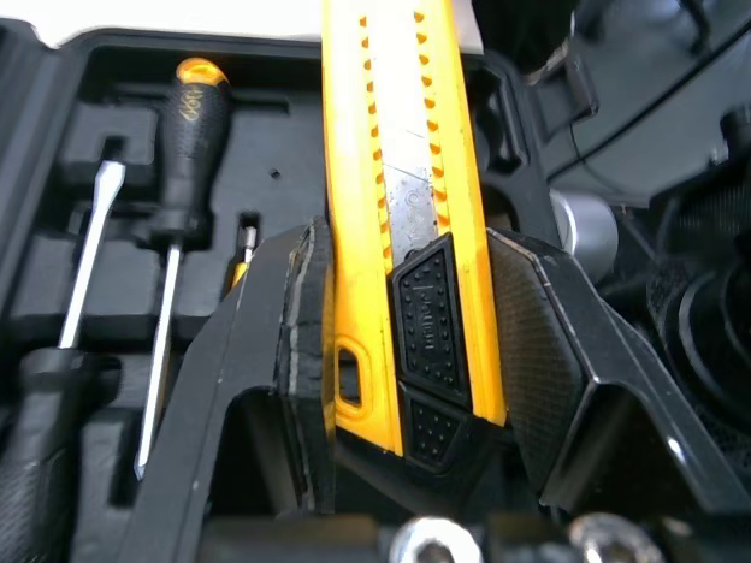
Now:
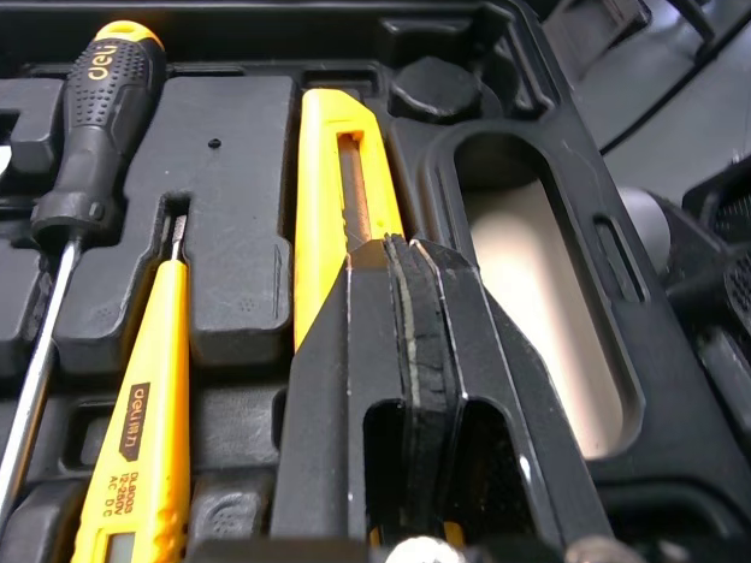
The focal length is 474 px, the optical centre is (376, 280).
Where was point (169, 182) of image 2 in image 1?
[243, 202]
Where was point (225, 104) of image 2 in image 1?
[281, 141]
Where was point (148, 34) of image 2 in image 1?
[221, 76]
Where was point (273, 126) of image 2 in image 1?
[318, 165]
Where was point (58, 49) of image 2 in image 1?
[149, 80]
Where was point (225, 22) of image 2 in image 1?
[281, 70]
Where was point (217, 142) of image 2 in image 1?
[276, 172]
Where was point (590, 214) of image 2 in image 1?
hidden
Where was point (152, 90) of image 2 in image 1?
[225, 123]
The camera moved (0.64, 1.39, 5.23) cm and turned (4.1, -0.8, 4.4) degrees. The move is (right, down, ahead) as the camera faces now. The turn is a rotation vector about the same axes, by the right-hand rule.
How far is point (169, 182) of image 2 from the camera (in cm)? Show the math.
Match in image 1: (243, 202)
Lens distortion: small
Without the rotation = (243, 202) rotated by (-4.1, 0.8, -4.4) degrees = (247, 247)
Parallax in x = 247 - 169 = 78 px
Pixels from centre = 247 - 376 = -129 px
Depth = (focal length × move right - pixels from centre × move ahead) / parallax = (474 × 0.64 - (-129) × 5.23) / 78 = (303.36 - (-674.67)) / 78 = 978.03 / 78 = 12.5 cm
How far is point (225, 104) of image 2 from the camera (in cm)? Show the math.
Match in image 1: (281, 141)
Lens distortion: small
Without the rotation = (281, 141) rotated by (-4.1, 0.8, -4.4) degrees = (281, 185)
Parallax in y = 185 - 104 = 81 px
Pixels from centre = 185 - 280 = -95 px
Depth = (focal length × move down - pixels from centre × move ahead) / parallax = (474 × 1.39 - (-95) × 5.23) / 81 = (658.86 - (-496.85)) / 81 = 1155.71 / 81 = 14.3 cm
